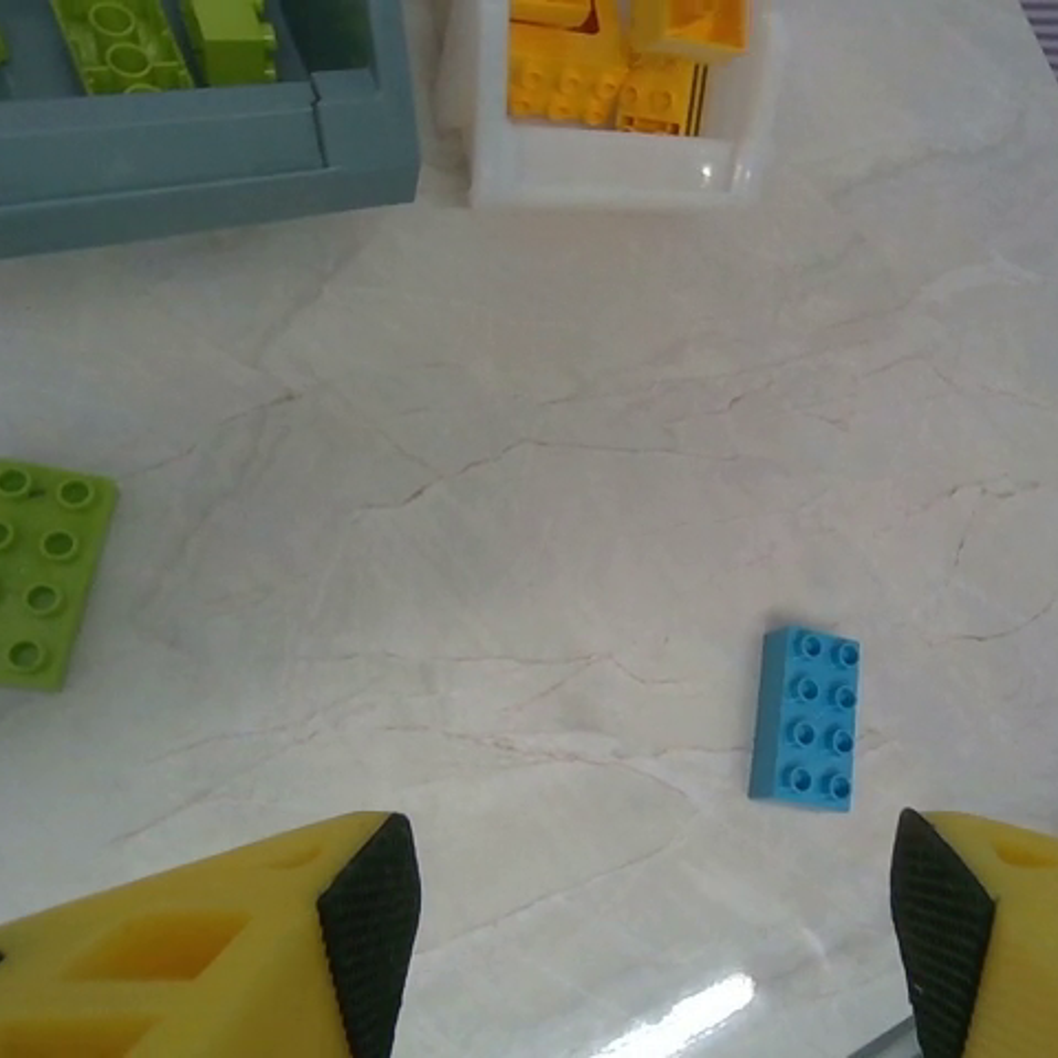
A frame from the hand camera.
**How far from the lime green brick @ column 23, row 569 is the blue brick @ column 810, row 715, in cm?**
25.3 centimeters

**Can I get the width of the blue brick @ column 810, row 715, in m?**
0.037 meters

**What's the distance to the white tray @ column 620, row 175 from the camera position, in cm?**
32.9 centimeters

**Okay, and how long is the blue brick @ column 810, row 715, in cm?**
6.2 centimeters

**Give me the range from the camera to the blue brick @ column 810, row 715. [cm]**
31.3 centimeters

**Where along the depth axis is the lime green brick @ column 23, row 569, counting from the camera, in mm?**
244 millimeters

